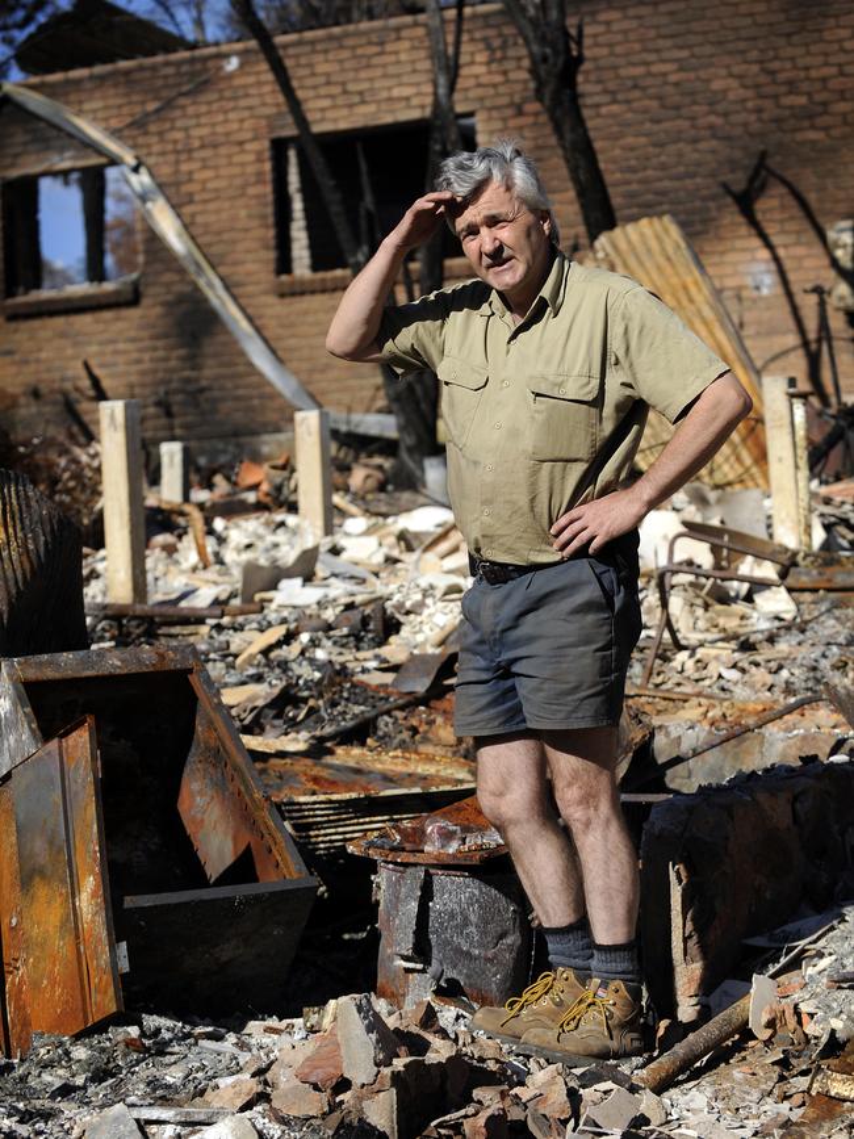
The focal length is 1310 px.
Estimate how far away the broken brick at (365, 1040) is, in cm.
301.0
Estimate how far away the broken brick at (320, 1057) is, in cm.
307.2
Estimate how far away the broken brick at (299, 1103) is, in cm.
298.4
